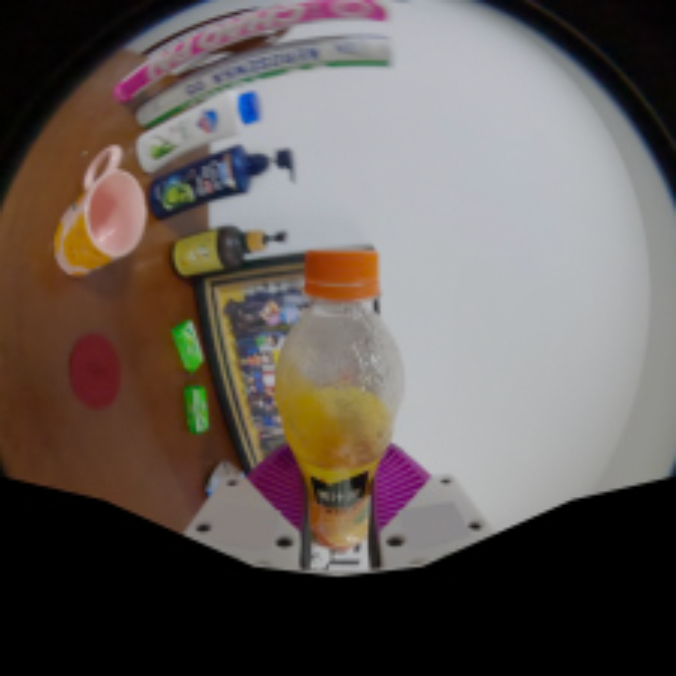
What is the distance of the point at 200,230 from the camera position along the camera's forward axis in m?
0.475

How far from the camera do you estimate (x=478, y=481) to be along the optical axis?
0.671 metres

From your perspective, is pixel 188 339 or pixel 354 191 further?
pixel 354 191

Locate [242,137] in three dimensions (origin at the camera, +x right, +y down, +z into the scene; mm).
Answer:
(-229, -471, 454)

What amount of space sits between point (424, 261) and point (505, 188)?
0.300 metres

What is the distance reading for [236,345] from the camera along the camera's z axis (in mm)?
502

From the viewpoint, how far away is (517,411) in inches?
23.60

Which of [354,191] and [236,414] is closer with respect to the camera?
[354,191]

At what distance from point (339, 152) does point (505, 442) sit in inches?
34.80

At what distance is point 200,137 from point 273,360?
0.430 meters

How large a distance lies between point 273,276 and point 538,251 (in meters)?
0.629

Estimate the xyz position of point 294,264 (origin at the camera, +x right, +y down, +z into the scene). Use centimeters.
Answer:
(-8.2, -13.1, 45.9)

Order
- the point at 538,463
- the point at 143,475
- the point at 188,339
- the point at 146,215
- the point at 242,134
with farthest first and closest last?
the point at 538,463
the point at 242,134
the point at 188,339
the point at 146,215
the point at 143,475

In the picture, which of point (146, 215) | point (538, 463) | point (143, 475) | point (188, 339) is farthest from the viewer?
point (538, 463)

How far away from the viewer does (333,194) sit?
0.490 metres

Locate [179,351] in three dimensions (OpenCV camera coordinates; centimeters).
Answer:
(-27.8, 2.6, 39.7)

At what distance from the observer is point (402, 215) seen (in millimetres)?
497

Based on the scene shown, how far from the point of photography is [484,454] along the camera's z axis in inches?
25.18

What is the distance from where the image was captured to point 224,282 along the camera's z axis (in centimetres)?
46.2

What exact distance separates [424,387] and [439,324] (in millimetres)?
153

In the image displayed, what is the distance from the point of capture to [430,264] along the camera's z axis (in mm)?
519

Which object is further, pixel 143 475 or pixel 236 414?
pixel 236 414

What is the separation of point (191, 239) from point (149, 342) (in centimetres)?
17.9
